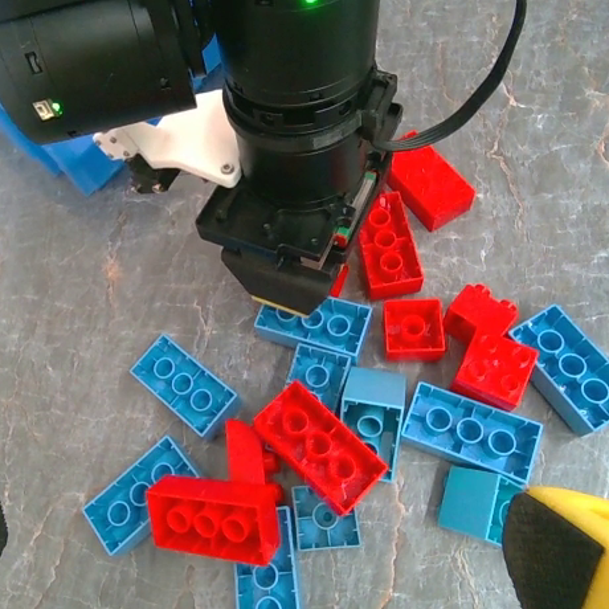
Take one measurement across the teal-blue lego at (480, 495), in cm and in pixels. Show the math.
Actual size ~ 3.2 cm
Endpoints: (467, 535), (488, 473)
Size in pixels = sqrt((488 - 467)**2 + (535 - 473)**2) = 65 px
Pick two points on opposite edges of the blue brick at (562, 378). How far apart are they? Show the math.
Actual size ~ 3.7 cm
Endpoints: (543, 396), (597, 347)
Size in pixels = sqrt((597 - 543)**2 + (396 - 347)**2) = 73 px
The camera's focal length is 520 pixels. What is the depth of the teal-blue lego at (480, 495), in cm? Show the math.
Distance = focal length * actual size / size in pixels = 520 * 3.2 / 65 = 25.6 cm
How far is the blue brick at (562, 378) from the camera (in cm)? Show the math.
Distance = focal length * actual size / size in pixels = 520 * 3.7 / 73 = 26.4 cm
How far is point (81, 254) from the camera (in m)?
0.390
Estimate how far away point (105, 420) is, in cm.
33.5
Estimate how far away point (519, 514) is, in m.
0.088
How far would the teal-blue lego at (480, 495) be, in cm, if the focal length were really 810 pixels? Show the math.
Distance = focal length * actual size / size in pixels = 810 * 3.2 / 65 = 39.9 cm
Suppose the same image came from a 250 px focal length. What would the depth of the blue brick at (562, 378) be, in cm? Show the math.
Distance = focal length * actual size / size in pixels = 250 * 3.7 / 73 = 12.7 cm
